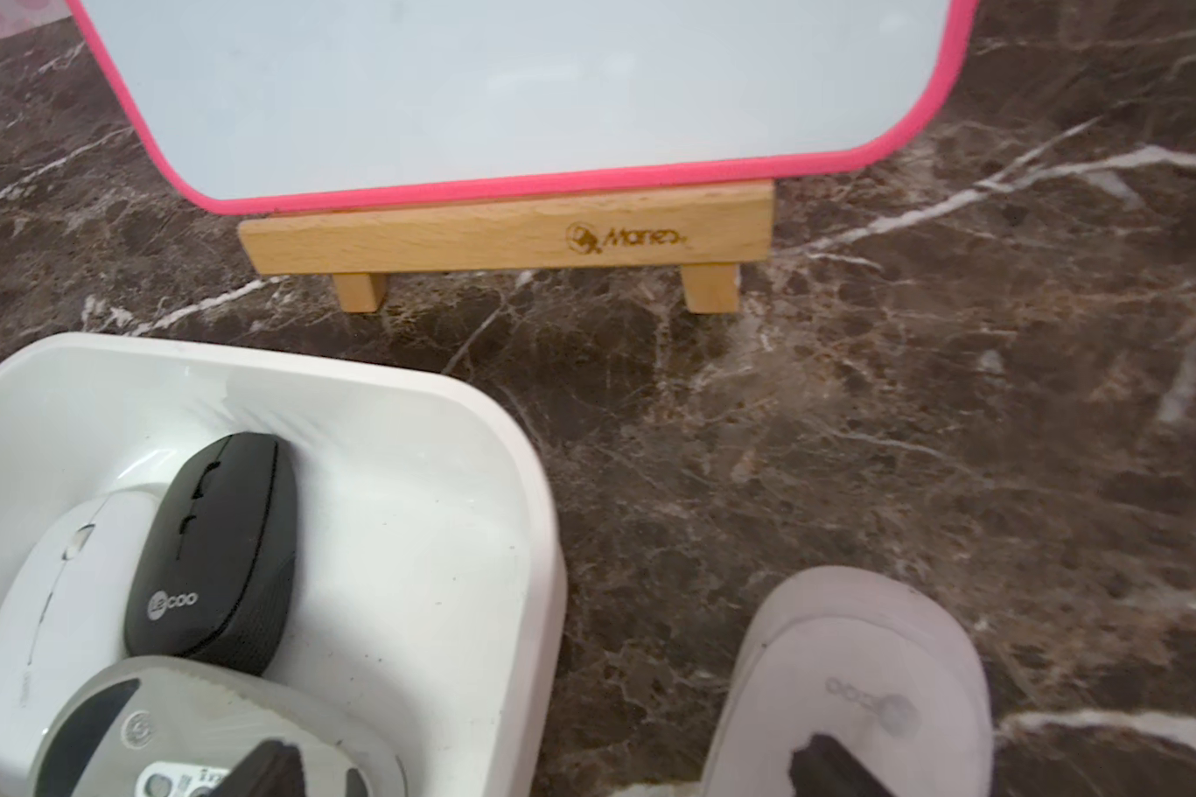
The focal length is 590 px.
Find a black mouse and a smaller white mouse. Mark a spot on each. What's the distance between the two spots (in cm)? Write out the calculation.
Black mouse: pixel (220, 555), depth ~ 20.9 cm
Smaller white mouse: pixel (56, 639), depth ~ 21.2 cm
Offset across the image ~ 6.7 cm
Depth offset = 21.2 - 20.9 = 0.3 cm
Distance = sqrt(offset across the image**2 + depth offset**2) = sqrt(6.7**2 + 0.3**2) = 6.7 cm
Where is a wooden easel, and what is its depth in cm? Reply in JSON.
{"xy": [692, 227], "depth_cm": 17.5}
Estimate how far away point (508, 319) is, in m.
0.25
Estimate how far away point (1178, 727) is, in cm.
14.8
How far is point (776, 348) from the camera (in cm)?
21.3
